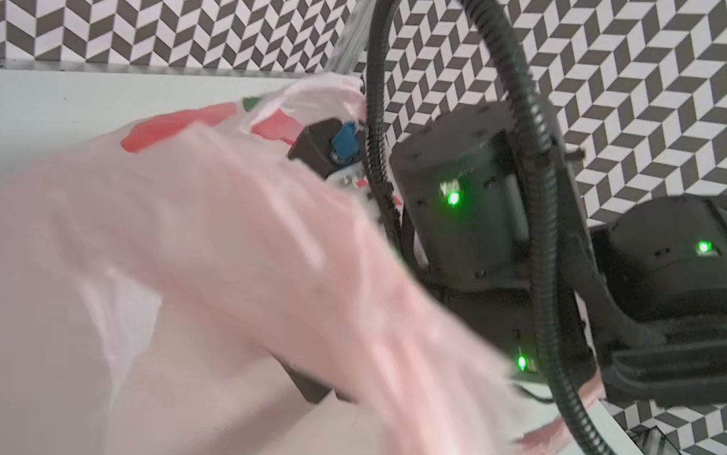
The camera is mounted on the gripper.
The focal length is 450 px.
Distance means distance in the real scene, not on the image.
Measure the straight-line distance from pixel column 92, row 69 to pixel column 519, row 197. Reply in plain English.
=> In the real scene, pixel column 92, row 69 and pixel column 519, row 197 are separated by 50.5cm, point to point.
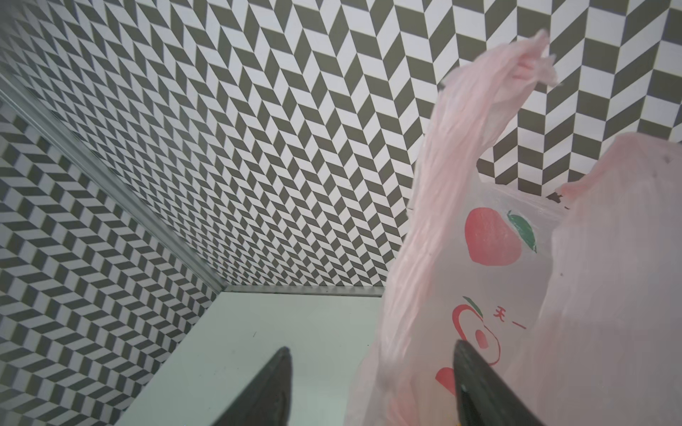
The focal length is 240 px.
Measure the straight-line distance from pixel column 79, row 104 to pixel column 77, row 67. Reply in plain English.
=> In the real scene, pixel column 79, row 104 and pixel column 77, row 67 are separated by 8.9cm, point to point.
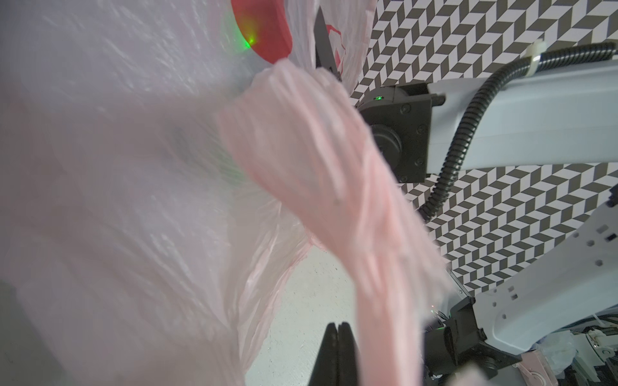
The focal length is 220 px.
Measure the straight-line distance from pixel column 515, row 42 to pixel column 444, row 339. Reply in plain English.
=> In the real scene, pixel column 515, row 42 and pixel column 444, row 339 are separated by 52.2cm, point to point.
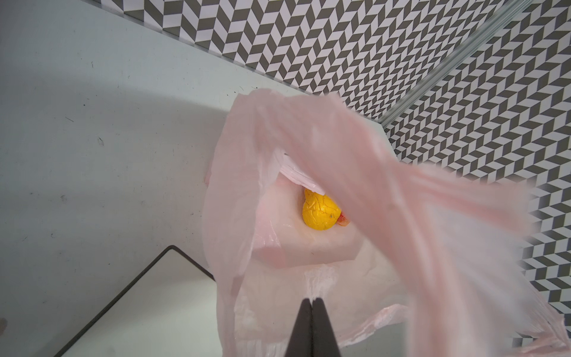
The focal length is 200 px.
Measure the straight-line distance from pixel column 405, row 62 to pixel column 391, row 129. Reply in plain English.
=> In the real scene, pixel column 405, row 62 and pixel column 391, row 129 are separated by 23.7cm, point to point.
